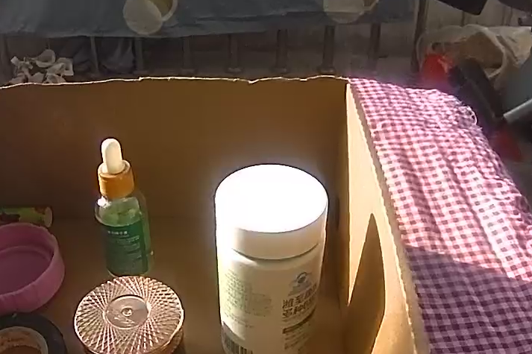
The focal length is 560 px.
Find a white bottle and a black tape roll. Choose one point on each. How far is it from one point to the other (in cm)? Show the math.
White bottle: pixel (270, 268), depth ~ 23.3 cm
Black tape roll: pixel (13, 344), depth ~ 29.1 cm
Difference in the image plane ~ 14.3 cm
Depth difference = 29.1 - 23.3 = 5.8 cm
Distance = sqrt(difference in the image plane**2 + depth difference**2) = sqrt(14.3**2 + 5.8**2) = 15.4 cm
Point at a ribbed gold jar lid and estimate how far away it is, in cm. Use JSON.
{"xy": [130, 320], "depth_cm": 26.4}
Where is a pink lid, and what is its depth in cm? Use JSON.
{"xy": [9, 268], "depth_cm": 34.0}
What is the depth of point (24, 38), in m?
1.47
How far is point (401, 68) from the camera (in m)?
1.54
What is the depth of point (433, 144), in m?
0.43
